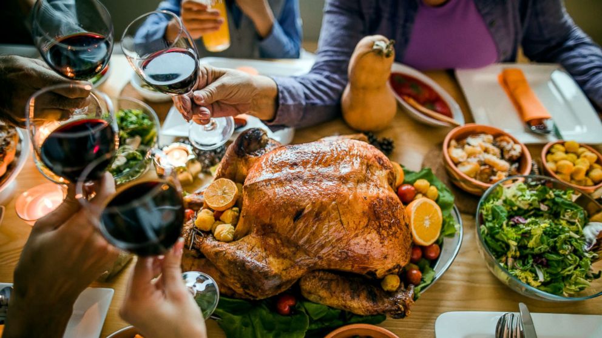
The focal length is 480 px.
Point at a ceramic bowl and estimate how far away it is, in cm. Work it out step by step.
Position in the image: (465, 178)
Edges: (443, 160), (528, 152)
Span in the image = √((528 − 443)² + (160 − 152)²) = 85 px
True span ≈ 15.8 cm
Depth = focal length × true span ÷ span in the image = 480 × 15.8 ÷ 85 = 89.2 cm
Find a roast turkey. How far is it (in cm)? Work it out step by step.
Position in the image: (310, 225)
Edges: (188, 223), (410, 245)
Span in the image = √((410 − 188)² + (245 − 223)²) = 223 px
True span ≈ 33.8 cm
Depth = focal length × true span ÷ span in the image = 480 × 33.8 ÷ 223 = 72.8 cm
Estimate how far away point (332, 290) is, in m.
0.728
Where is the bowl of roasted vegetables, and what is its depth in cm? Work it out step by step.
Position in the image: (483, 157)
Edges: (443, 155), (530, 159)
Span in the image = √((530 − 443)² + (159 − 155)²) = 87 px
True span ≈ 16.4 cm
Depth = focal length × true span ÷ span in the image = 480 × 16.4 ÷ 87 = 90.5 cm
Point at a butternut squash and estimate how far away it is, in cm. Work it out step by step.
Position in the image: (370, 86)
Edges: (365, 131), (375, 35)
Span in the image = √((375 − 365)² + (131 − 35)²) = 97 px
True span ≈ 18.3 cm
Depth = focal length × true span ÷ span in the image = 480 × 18.3 ÷ 97 = 90.6 cm
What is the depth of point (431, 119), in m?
0.958
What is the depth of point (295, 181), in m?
0.733
